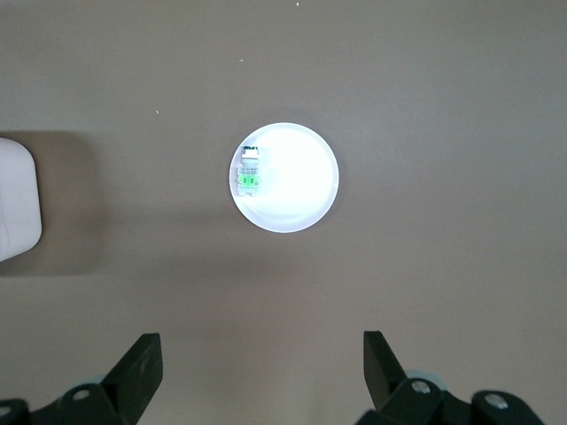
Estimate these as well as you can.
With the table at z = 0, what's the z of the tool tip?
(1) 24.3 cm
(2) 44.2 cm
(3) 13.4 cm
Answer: 2
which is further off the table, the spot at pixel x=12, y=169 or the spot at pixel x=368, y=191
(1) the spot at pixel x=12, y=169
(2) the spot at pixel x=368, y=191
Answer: 1
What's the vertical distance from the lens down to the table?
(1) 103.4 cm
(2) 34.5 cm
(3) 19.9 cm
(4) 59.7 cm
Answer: 4
